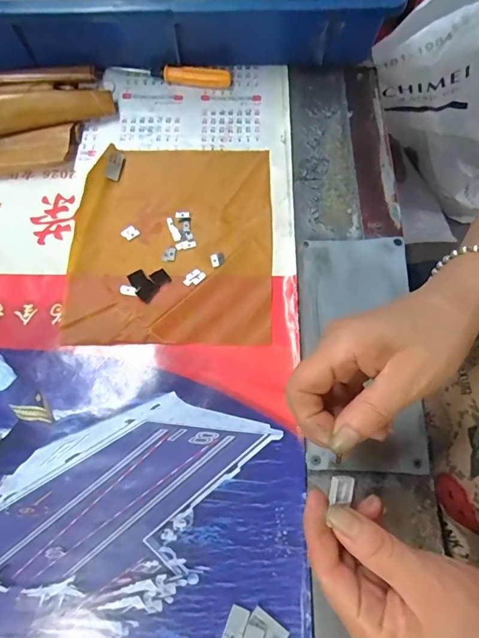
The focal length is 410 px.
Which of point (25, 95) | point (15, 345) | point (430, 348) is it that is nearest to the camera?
point (430, 348)

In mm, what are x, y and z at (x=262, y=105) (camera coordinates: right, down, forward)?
(24, -225, 433)

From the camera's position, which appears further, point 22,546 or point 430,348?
point 22,546

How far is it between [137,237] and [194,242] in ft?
0.175

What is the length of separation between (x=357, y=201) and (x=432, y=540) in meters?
0.294

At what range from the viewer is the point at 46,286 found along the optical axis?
368 mm

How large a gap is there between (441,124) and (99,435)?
866 mm

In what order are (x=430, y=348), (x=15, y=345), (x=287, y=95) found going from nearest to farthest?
(x=430, y=348), (x=15, y=345), (x=287, y=95)

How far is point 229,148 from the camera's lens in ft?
1.368

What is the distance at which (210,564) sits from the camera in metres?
0.305

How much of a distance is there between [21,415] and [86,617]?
0.512ft

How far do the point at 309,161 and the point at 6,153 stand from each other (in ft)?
0.971

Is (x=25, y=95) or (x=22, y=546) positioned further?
(x=25, y=95)

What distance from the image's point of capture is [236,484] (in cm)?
32.1

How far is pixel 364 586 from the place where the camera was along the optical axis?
228mm

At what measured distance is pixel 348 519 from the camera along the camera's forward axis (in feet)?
0.760

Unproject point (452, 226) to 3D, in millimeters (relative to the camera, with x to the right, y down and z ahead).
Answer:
(596, -258, 1154)

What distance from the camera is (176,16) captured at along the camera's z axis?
14.90 inches

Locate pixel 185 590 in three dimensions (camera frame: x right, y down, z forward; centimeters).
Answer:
(-3.9, 19.8, 30.1)

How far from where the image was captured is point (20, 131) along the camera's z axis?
396 mm

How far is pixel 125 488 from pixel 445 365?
0.247m

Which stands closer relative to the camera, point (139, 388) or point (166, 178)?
point (139, 388)

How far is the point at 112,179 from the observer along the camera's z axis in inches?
15.71
